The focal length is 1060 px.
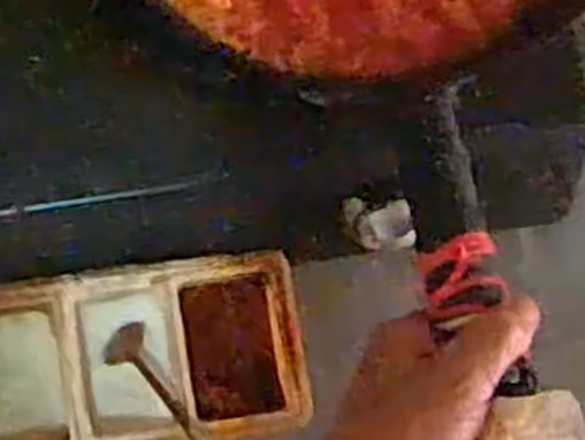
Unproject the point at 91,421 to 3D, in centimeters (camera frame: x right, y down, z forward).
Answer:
(-13.3, 13.3, 68.9)

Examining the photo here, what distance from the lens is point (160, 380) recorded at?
69.6 centimetres

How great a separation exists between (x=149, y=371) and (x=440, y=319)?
11.20 inches

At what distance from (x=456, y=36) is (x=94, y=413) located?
1.093ft

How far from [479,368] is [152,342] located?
12.53 inches

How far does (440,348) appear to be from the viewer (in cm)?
46.7

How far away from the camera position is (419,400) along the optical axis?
0.459 meters

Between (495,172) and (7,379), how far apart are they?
36.2 cm

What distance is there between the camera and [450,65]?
63.2 cm

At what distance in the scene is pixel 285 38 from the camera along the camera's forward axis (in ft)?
1.984

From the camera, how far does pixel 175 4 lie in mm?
604

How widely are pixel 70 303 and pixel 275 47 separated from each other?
0.227 metres

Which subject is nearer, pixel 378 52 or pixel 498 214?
pixel 378 52

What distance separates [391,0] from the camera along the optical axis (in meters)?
0.612

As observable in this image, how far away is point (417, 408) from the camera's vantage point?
1.505 feet

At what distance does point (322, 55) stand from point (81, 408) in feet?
0.920

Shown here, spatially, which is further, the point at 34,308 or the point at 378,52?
the point at 34,308

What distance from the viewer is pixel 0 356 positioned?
728 mm

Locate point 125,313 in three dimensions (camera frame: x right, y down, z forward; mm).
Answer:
(-119, 66, 746)

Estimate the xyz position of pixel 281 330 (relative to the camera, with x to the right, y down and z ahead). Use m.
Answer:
(-0.008, 0.075, 0.716)
